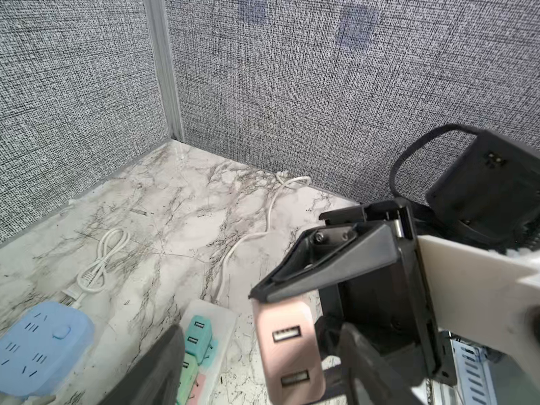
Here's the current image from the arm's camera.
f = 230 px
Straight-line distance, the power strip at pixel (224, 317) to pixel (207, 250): 14 cm.
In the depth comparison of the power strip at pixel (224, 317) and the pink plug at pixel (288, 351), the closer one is the pink plug.
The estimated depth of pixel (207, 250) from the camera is 44 cm.
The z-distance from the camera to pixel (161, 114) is 71 cm.
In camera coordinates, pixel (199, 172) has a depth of 61 cm.
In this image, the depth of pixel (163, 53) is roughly 63 cm.
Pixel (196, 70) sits 63 cm from the camera.
